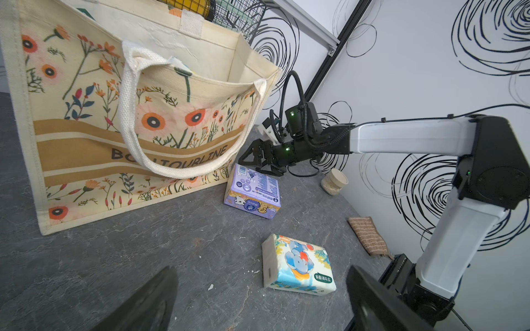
Would pulling the canvas bag at column 140, row 104 to the left bring it closer to the centre of the photo?
Answer: no
Would rotating the camera to the left push the canvas bag at column 140, row 104 further from the centre of view?
Answer: no
Reading the photo as a north-up map, which of the elephant tissue pack at column 297, row 267 or the purple pack at column 252, row 193 would you reach first when walking in from its northern edge?
Answer: the purple pack
Calling sorted(objects, key=lambda o: o.y) on pixel coordinates with y pointing down, which is first, the purple pack at column 252, row 193 or the elephant tissue pack at column 297, row 267?
Answer: the purple pack
